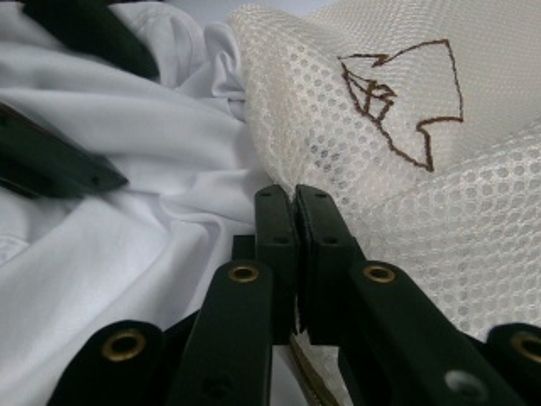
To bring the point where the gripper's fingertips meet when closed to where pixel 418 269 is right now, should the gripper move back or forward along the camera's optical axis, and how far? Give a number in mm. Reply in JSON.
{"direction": "forward", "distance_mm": 33}

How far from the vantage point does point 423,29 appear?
0.852 feet

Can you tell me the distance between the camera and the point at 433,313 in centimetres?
6.2

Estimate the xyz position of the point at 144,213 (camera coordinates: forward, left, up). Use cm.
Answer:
(17.4, 6.0, -0.5)

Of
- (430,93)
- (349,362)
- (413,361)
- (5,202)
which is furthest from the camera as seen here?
(430,93)

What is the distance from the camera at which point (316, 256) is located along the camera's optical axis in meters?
0.079

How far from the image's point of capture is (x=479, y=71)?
255mm

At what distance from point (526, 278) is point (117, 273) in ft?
0.570

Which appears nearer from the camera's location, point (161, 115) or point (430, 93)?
point (161, 115)

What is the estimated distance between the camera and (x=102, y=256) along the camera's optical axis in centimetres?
16.3

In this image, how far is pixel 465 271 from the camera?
0.148 meters

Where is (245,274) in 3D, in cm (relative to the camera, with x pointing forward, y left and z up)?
(7.3, 0.5, -1.4)

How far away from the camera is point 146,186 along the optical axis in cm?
17.5

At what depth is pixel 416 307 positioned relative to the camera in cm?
6.3

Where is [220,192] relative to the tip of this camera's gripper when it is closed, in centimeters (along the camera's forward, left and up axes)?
(5.6, 2.8, 1.1)

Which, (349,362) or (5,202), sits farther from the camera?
(5,202)

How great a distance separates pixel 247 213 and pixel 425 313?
11.2cm

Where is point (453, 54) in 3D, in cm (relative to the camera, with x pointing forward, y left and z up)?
(25.5, -12.6, 10.2)

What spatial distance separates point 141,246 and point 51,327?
48mm

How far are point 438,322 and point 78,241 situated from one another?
15.2 centimetres

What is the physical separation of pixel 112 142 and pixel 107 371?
0.135 metres

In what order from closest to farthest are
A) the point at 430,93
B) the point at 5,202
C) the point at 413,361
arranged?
the point at 413,361, the point at 5,202, the point at 430,93

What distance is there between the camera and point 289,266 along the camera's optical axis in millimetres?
81

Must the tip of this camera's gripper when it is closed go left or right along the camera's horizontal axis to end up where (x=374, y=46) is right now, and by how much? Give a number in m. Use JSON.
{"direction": "right", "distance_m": 0.064}

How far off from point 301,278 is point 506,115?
227 mm

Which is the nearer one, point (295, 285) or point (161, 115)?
point (295, 285)

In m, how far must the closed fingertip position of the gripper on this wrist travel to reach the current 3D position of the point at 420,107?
0.160
